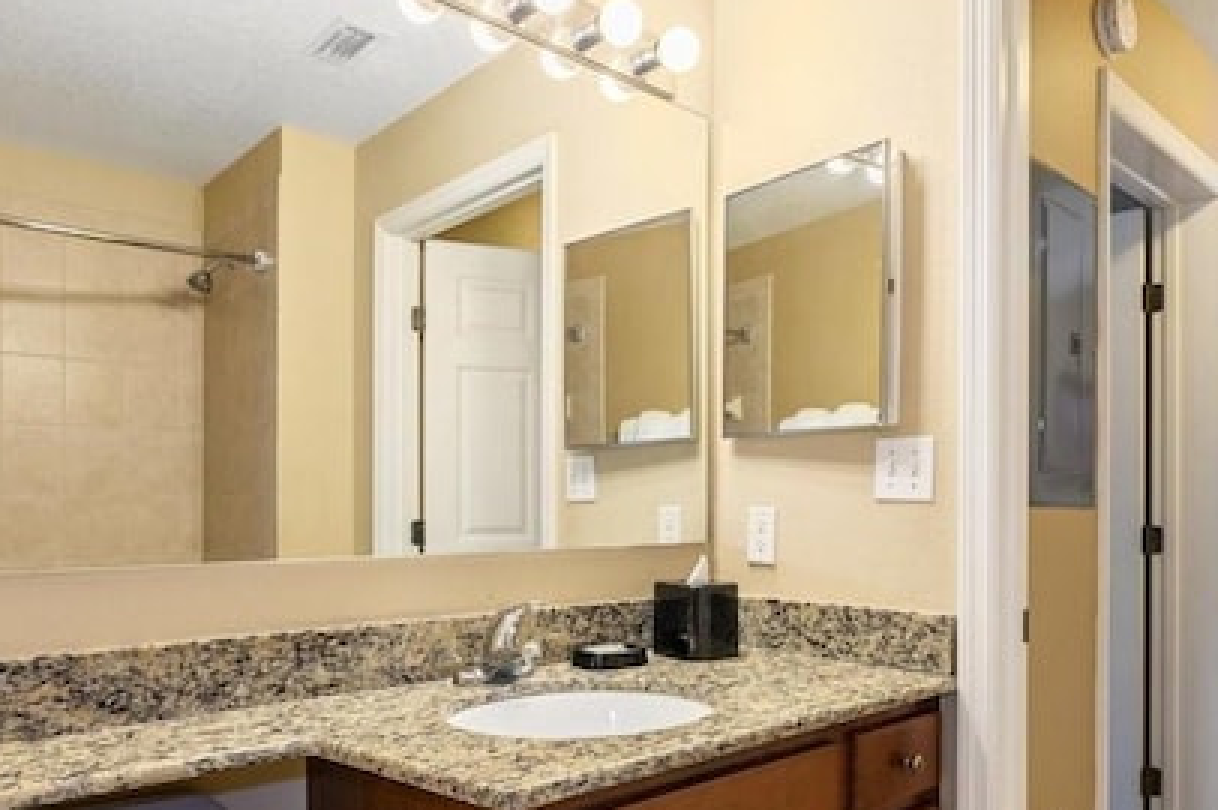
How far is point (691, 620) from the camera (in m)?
1.798
